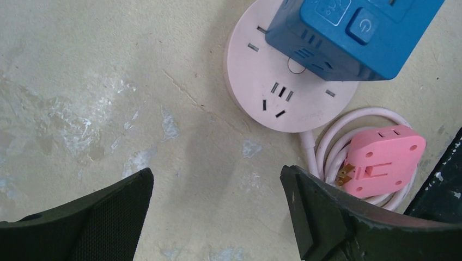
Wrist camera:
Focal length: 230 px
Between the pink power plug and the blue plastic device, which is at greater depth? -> Looks like the pink power plug.
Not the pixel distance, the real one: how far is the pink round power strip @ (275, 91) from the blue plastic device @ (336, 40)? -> Roughly 64 millimetres.
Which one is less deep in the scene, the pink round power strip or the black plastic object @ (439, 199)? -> The pink round power strip, I think.
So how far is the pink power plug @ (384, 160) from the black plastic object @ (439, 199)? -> Estimated: 112 millimetres.
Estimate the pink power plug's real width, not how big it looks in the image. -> Close to 58 millimetres.
